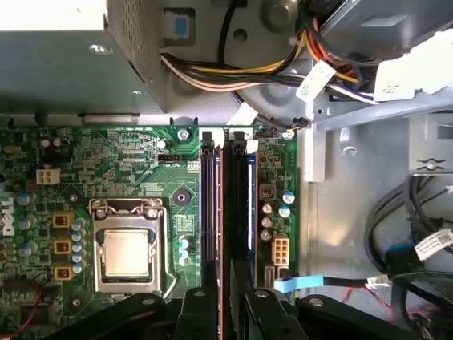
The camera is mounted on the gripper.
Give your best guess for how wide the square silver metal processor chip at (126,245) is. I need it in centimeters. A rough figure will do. 3 cm
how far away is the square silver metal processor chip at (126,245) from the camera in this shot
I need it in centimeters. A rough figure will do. 22 cm
